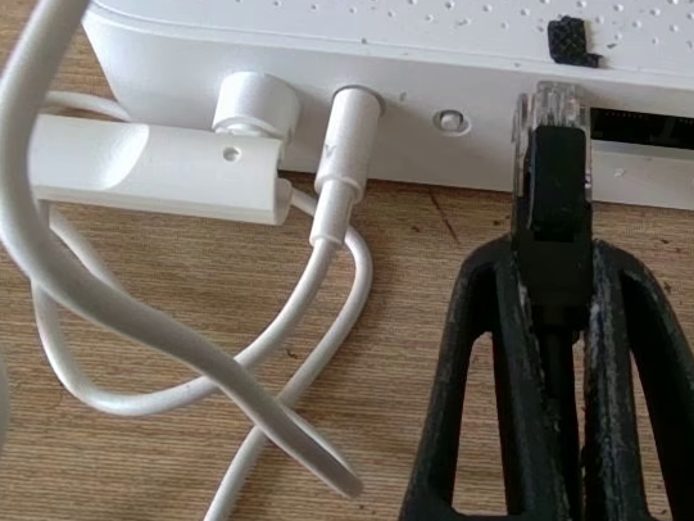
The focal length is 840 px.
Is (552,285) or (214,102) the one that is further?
(214,102)

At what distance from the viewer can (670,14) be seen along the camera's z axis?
0.14 m

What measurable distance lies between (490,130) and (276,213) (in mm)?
42

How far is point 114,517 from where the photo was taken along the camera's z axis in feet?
0.46

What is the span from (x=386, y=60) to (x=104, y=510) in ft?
0.29

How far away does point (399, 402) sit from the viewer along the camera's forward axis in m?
0.15

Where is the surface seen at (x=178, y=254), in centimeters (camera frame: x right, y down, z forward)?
(-3.1, -0.1, 16.7)

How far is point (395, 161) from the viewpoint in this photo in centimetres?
16.4

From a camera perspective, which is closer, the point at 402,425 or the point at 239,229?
the point at 402,425

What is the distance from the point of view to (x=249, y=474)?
0.468 feet

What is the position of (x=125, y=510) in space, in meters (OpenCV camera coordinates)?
(-0.035, 0.041, 0.141)

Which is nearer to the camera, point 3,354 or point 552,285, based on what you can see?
point 552,285

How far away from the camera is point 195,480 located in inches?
5.61

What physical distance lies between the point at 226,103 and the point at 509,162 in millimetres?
53

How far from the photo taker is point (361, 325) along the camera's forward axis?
156 millimetres

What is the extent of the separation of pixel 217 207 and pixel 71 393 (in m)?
0.04

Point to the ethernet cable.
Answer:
(553, 203)

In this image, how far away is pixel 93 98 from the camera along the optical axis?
18.3cm
